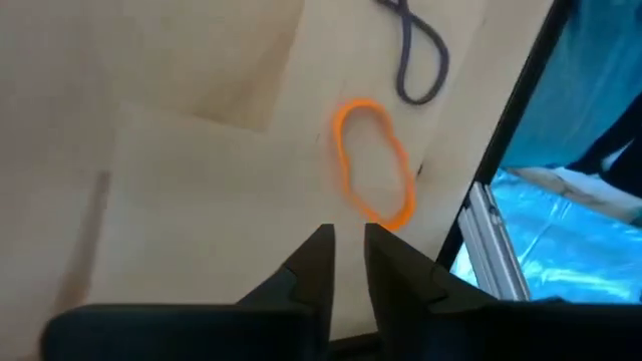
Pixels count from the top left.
Query: Is the distance from the camera to the point at (395, 140) greater than the distance to the point at (252, 193)? (yes/no)
Result: yes
Query: Which has the larger distance to the camera, the point at (254, 164) or the point at (56, 171)? Reply in plain English.
Result: Depth comparison of the point at (254, 164) and the point at (56, 171): the farther is the point at (254, 164).
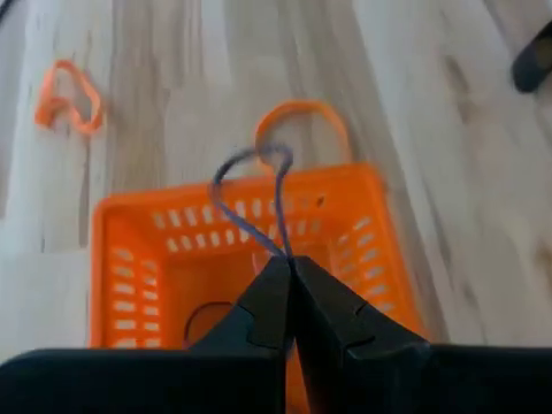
Query: Is the distance from the camera to the point at (512, 62) greater than the distance to the point at (217, 316)? (yes/no)
Result: yes
Query: Which has the larger distance to the camera, the point at (543, 292) or the point at (524, 39)? Reply in plain English.
Result: Depth comparison of the point at (543, 292) and the point at (524, 39): the farther is the point at (524, 39).
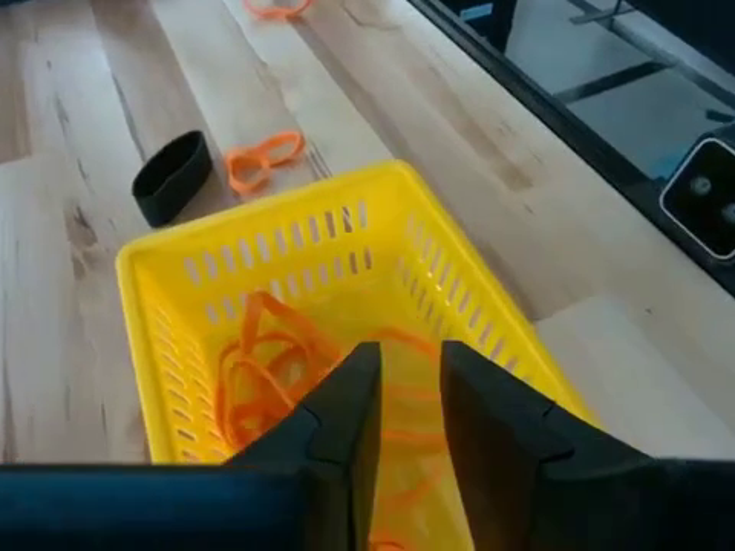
Query: Is the distance from the camera to the point at (43, 81) greater than the distance to the point at (179, 140)? (yes/no)
Result: yes
Query: Which has the larger distance to the camera, the point at (614, 198) or the point at (322, 195)? Reply in plain English.
Result: Depth comparison of the point at (614, 198) and the point at (322, 195): the farther is the point at (614, 198).
